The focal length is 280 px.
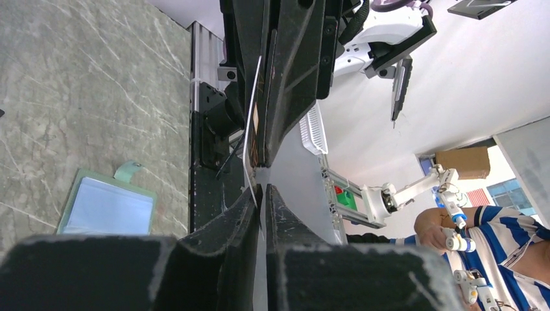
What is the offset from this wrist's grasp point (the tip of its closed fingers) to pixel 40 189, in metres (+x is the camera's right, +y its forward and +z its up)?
(-0.251, 0.155, -0.018)

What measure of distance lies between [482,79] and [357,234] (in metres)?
1.063

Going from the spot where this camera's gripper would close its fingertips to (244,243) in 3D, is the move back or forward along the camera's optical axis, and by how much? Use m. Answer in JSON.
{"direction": "back", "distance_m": 0.067}

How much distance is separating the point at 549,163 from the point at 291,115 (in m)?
2.699

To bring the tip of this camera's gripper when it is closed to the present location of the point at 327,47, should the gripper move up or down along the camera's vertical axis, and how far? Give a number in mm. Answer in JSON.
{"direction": "up", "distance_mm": 85}

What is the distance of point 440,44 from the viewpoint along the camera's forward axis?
1126 mm

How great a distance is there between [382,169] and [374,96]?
1.247 metres

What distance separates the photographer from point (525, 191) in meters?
2.042

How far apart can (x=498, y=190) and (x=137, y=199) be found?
9.173 ft

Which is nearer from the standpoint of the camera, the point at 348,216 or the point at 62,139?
the point at 62,139

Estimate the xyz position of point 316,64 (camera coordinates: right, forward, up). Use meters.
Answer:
(0.026, 0.170, 0.056)

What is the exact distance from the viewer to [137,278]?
3.1cm

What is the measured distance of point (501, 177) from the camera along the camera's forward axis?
7.350 ft

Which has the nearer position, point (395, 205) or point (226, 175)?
point (226, 175)

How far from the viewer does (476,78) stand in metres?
1.393

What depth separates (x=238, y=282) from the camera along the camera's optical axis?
6.9 centimetres

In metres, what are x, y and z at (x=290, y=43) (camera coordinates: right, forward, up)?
(0.008, 0.132, 0.054)

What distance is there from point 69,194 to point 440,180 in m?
1.145

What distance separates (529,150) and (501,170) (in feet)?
0.794

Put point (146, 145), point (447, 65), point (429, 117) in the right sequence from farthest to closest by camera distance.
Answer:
point (429, 117) → point (447, 65) → point (146, 145)

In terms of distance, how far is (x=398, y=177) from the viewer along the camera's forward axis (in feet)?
7.871

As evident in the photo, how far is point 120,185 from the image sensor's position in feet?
1.223

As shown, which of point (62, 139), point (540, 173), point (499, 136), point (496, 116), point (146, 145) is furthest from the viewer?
point (499, 136)

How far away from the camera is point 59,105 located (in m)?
0.355

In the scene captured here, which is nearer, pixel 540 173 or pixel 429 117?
pixel 429 117

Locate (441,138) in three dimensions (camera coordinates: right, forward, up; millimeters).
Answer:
(1244, 2069, 136)

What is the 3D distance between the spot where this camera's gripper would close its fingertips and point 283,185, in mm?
559
